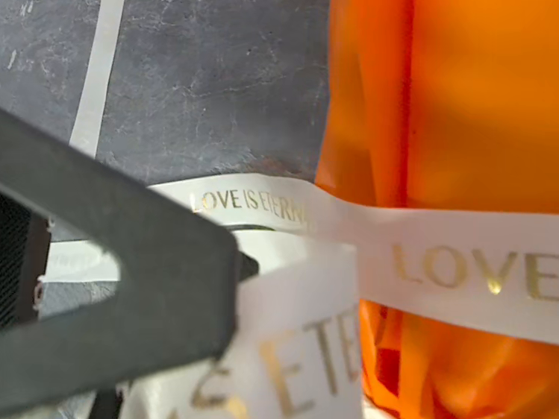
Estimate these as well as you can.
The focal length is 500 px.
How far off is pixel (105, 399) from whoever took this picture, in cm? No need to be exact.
It's 9 centimetres away.

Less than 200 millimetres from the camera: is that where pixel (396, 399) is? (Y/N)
Y.

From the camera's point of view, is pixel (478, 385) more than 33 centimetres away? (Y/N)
N.

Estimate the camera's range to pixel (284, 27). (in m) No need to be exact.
0.28 metres.

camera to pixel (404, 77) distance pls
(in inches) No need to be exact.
About 6 inches from the camera.

